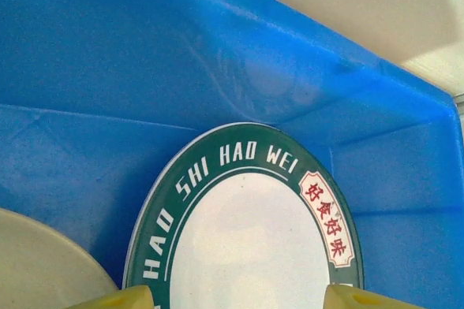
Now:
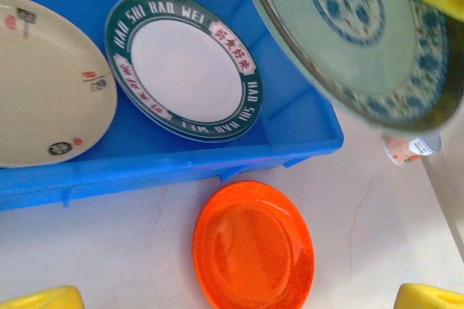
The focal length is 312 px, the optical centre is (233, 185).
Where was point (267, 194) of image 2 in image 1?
out of view
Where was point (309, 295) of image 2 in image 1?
out of view
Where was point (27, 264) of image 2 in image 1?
out of view
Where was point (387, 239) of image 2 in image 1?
out of view
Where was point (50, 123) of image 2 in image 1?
out of view
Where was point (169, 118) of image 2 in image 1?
out of view
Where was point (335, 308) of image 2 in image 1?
out of view
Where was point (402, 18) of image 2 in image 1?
out of view
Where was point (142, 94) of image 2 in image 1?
out of view
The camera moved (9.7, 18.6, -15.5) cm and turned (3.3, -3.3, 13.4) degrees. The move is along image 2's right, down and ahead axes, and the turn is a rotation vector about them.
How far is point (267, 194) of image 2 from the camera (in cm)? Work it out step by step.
Match in image 1: out of view, so can't triangulate
Depth by eye: about 35.1 cm
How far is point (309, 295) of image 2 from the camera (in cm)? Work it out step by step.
Match in image 1: out of view, so can't triangulate
Depth by eye: about 35.9 cm
